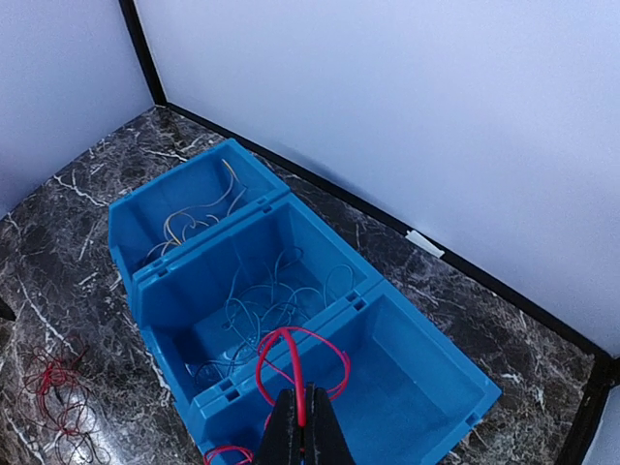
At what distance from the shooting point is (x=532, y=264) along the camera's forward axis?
1.197ft

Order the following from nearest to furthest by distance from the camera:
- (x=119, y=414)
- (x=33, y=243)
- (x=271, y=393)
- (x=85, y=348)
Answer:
(x=271, y=393), (x=119, y=414), (x=85, y=348), (x=33, y=243)

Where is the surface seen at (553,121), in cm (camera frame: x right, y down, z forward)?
(24.4, -10.8, 24.4)

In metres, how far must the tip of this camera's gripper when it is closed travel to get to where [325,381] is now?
0.278

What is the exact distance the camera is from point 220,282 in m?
0.389

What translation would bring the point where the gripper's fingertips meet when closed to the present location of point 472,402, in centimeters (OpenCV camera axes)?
(15.1, 9.7, 14.7)

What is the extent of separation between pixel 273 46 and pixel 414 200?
0.313 m

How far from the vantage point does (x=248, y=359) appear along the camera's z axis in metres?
0.373

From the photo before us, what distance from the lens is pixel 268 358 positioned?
0.862 feet

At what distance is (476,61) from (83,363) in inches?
23.95

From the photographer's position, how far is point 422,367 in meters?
0.302

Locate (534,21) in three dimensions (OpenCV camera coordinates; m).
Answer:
(0.204, -0.185, 0.199)

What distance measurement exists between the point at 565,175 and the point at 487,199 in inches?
4.28

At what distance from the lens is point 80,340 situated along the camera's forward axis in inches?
15.77

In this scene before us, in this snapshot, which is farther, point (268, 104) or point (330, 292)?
point (268, 104)

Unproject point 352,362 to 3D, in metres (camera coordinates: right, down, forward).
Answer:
(0.059, 0.148, 0.358)

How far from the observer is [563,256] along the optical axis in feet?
1.046

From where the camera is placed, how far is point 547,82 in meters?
0.226

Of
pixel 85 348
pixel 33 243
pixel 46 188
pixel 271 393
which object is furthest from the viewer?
pixel 46 188

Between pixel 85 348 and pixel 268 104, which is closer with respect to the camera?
pixel 85 348

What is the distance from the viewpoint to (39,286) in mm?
468

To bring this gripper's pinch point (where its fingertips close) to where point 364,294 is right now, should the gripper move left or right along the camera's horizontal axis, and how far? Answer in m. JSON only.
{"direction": "right", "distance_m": 0.057}

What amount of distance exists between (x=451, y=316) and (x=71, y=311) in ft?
1.834

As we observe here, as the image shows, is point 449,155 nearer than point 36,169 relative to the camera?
Yes

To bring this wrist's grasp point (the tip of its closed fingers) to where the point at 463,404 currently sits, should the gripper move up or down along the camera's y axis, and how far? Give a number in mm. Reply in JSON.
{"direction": "down", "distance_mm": 107}

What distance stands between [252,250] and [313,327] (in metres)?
0.145

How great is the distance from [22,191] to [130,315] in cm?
60.2
